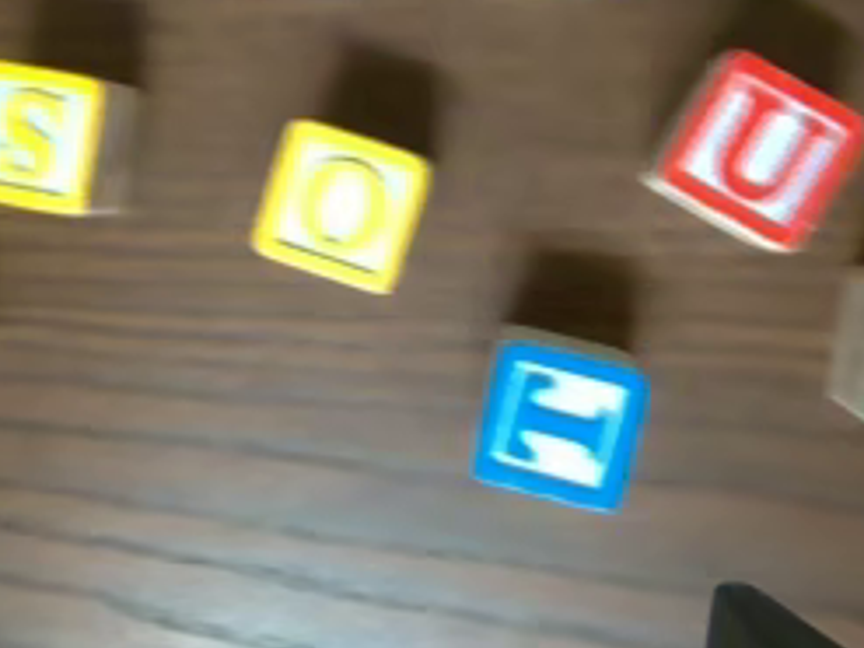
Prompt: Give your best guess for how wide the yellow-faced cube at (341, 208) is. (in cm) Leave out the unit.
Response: 3.1

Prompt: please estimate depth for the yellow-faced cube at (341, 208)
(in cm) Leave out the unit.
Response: 23.6

